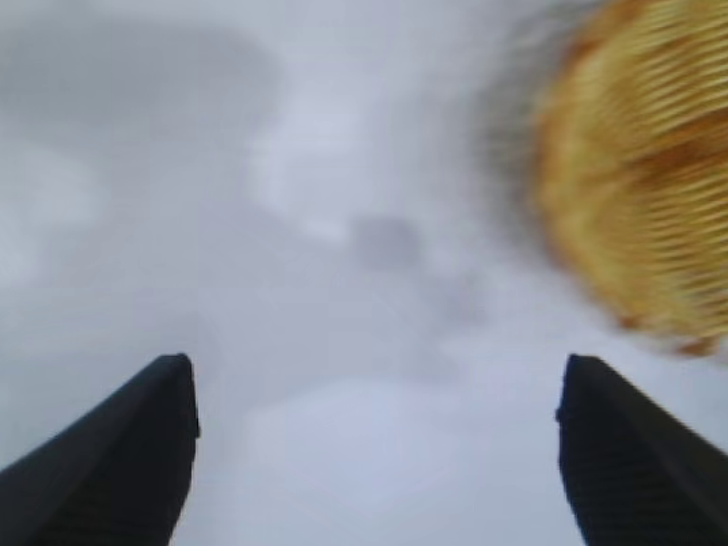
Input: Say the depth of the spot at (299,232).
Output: 25.8 centimetres
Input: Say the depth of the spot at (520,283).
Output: 26.5 centimetres
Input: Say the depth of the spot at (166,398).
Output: 10.8 centimetres
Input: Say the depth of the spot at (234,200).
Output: 25.5 centimetres
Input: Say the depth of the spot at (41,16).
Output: 23.8 centimetres
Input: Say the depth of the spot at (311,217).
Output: 25.7 centimetres
